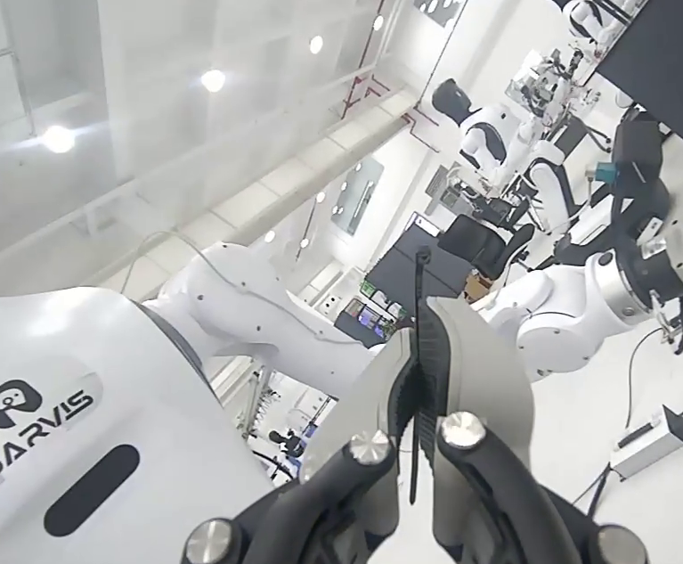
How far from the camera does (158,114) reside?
12.694ft

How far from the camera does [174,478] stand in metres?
0.325

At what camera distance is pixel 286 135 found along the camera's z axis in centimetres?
529.2

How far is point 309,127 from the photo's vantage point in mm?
5560

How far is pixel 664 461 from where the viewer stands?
1118 millimetres

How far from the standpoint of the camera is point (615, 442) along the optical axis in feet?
4.461

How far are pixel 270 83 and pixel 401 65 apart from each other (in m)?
2.224

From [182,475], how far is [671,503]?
4.320 feet

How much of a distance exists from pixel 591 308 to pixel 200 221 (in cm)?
474.0

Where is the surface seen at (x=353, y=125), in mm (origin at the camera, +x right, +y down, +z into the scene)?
(201, -2056, 5771)

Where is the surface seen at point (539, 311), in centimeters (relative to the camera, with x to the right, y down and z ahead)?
(19.7, 2.6, 39.9)

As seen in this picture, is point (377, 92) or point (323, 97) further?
point (377, 92)

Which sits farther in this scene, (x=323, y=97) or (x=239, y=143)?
(x=323, y=97)

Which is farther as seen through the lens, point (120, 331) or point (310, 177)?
point (310, 177)

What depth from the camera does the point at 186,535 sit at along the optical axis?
309 mm

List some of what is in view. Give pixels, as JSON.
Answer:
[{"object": "thin zip tie", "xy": [419, 269]}]

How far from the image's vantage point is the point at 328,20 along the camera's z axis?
15.835 feet

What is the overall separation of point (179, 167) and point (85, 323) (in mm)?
4333
